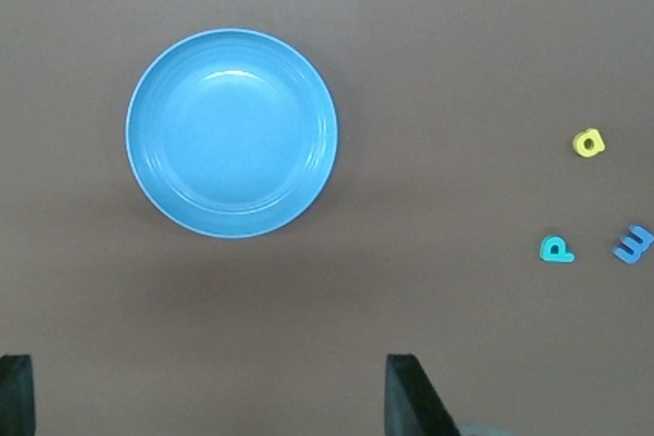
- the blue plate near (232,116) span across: 19.6 centimeters
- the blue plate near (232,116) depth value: 57.2 centimeters
